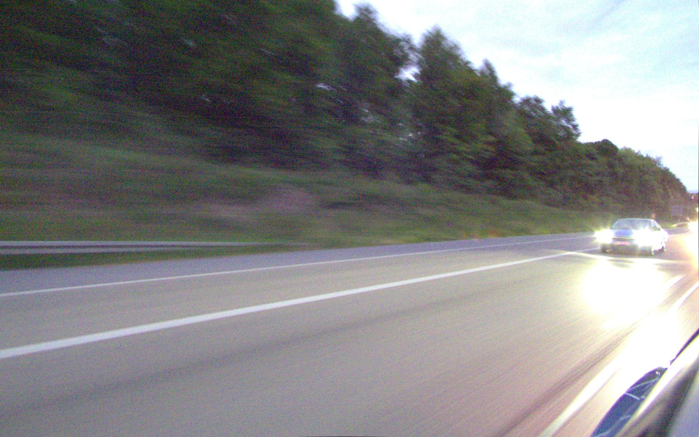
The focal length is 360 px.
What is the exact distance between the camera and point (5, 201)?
35.5 ft

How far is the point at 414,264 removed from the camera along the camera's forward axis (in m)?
10.6

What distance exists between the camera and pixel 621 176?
222ft

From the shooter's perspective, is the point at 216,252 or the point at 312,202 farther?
the point at 312,202

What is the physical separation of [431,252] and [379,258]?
2.87m

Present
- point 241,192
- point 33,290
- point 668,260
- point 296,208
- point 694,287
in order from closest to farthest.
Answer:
point 33,290 → point 694,287 → point 668,260 → point 241,192 → point 296,208

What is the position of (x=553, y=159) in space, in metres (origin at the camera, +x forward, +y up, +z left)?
(46.29, 6.78, -26.69)

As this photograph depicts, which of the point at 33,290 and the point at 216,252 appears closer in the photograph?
the point at 33,290

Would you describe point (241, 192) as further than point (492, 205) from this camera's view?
No

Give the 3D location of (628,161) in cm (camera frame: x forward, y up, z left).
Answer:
(7203, 1015, -5659)

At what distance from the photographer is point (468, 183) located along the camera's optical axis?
34487 mm

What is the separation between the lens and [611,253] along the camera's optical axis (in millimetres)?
14428

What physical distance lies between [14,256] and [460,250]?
1458 centimetres

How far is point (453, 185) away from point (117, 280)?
29.4 metres

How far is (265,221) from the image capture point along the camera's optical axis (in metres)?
15.8

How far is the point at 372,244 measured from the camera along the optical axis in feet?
55.9

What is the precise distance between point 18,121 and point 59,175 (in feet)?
17.5

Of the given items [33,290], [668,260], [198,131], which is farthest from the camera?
[198,131]

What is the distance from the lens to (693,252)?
14887mm

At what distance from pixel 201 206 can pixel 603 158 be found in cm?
7179

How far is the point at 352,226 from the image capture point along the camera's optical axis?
60.9 ft

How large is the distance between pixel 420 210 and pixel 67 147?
60.1 ft

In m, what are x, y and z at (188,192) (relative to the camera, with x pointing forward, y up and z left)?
(14.61, 0.84, 6.33)
